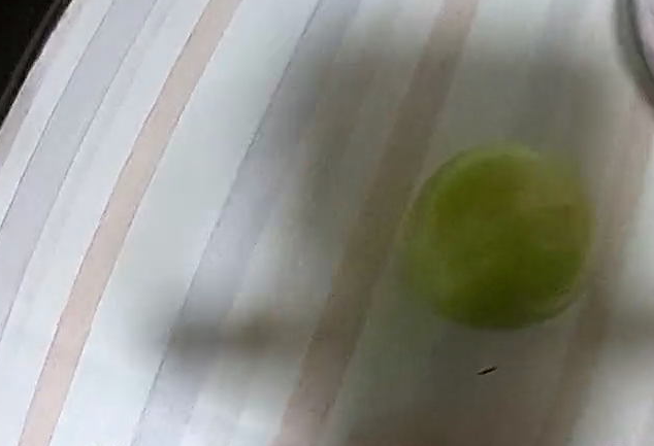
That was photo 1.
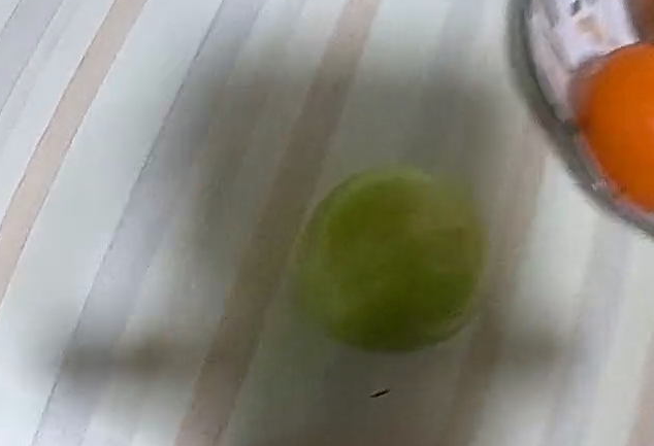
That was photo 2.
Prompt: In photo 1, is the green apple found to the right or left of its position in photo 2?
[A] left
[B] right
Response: B

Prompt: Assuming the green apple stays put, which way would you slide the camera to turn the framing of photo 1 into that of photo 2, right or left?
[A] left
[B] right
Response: B

